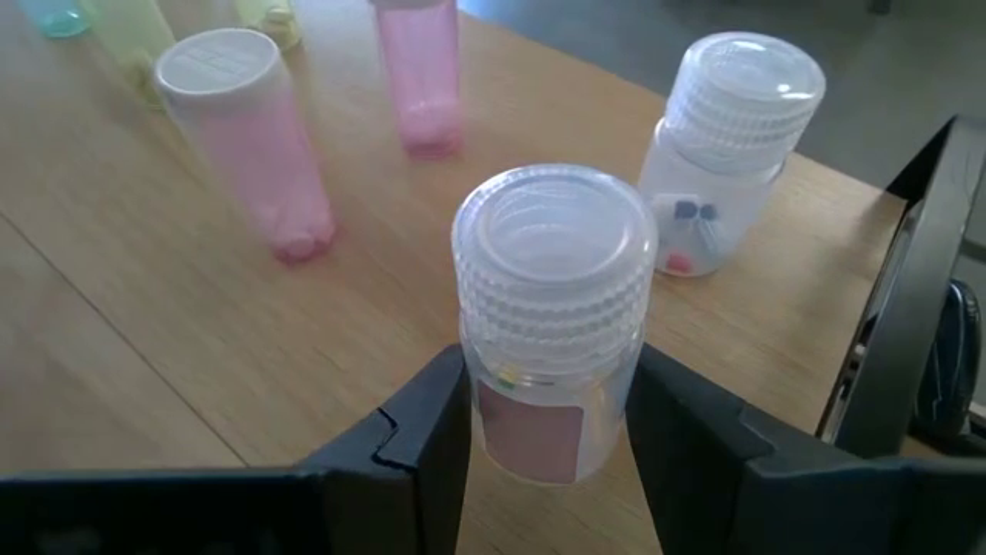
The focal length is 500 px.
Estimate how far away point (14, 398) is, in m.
0.131
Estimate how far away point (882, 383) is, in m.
0.099
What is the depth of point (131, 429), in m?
0.127
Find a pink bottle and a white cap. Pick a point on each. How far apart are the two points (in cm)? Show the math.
Pink bottle: at (221, 71), depth ≈ 10.9 cm
White cap: at (747, 91), depth ≈ 11.6 cm
Offset in the image plane ≈ 12.0 cm
Depth offset = 11.6 - 10.9 = 0.7 cm
Total distance = sqrt(offset in the image plane^2 + depth offset^2) = sqrt(12.0^2 + 0.7^2) = 12.0 cm
